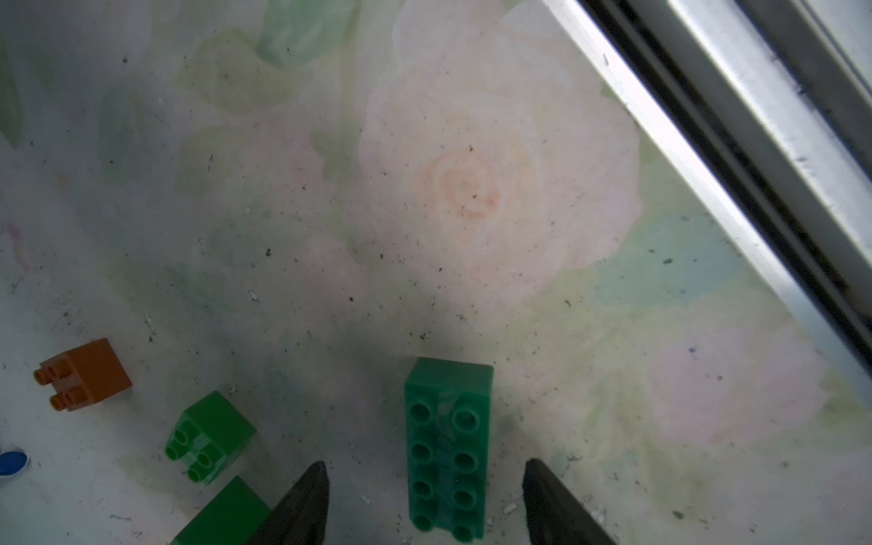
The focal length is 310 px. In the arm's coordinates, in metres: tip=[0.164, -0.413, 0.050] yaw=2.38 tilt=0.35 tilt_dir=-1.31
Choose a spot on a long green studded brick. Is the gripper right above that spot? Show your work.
Long green studded brick: at (445, 448)
Where the gripper would land: (435, 439)
Gap right in the picture: about 0.003 m
Gap up in the picture: about -0.004 m
Picture right, in the arm's axes = (cos(yaw), sin(yaw)) = (cos(2.38), sin(2.38)) = (-0.724, 0.690)
Picture up, in the arm's axes = (-sin(yaw), cos(yaw)) = (-0.690, -0.724)
Move = gap right * picture right + gap up * picture up = 0.003 * (-0.724, 0.690) + (-0.004) * (-0.690, -0.724) = (0.001, 0.005) m
Goal = tip + move = (0.164, -0.413) + (0.001, 0.005) = (0.165, -0.408) m
Length of the move = sqrt(0.001^2 + 0.005^2) = 0.005 m
Lined up (within 0.02 m)? 0.005 < 0.02, so yes
